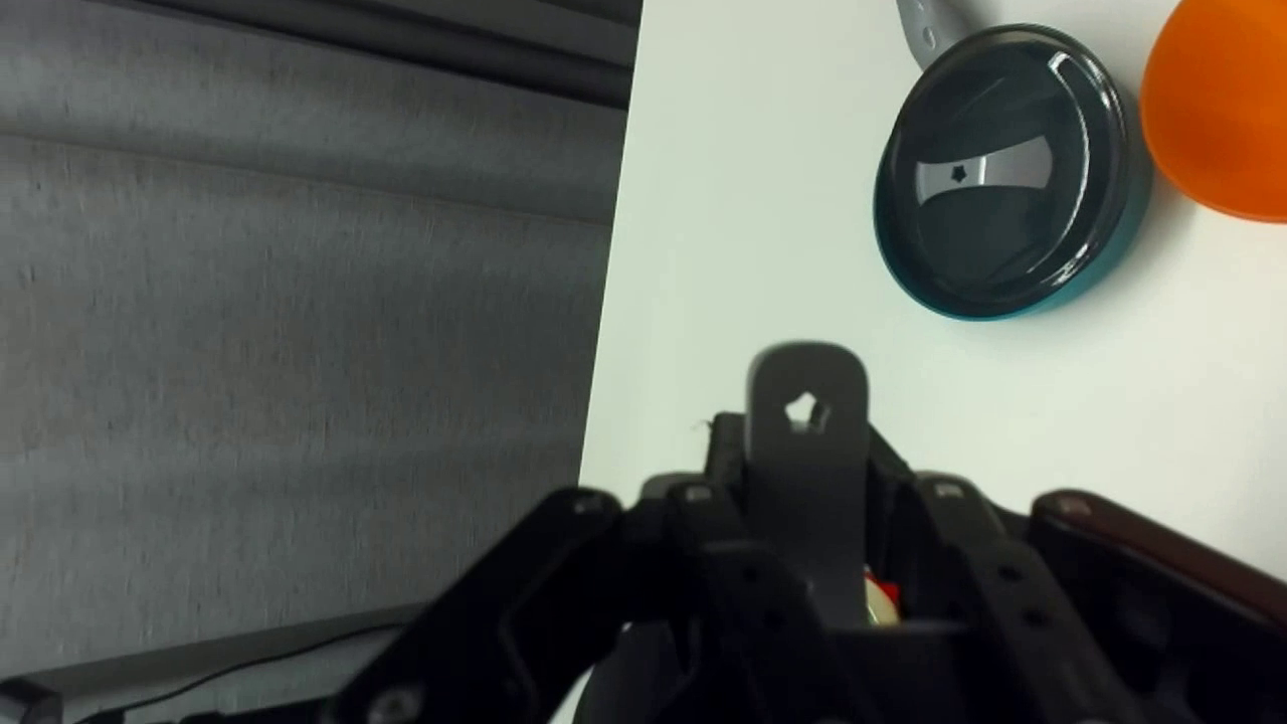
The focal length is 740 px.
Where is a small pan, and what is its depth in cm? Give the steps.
Position in the image: (1017, 167)
Edges: (885, 151), (1150, 185)
Span in the image = √((1150 - 885)² + (185 - 151)²) = 267 px
Physical span ≈ 11.1 cm
Distance = focal length × physical span / span in the image = 740 × 11.1 / 267 = 30.8 cm
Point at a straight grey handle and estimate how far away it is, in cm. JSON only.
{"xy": [931, 36], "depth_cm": 33.7}
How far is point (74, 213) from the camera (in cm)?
84.8
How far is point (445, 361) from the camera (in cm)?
113.3
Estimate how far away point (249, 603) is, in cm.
109.4
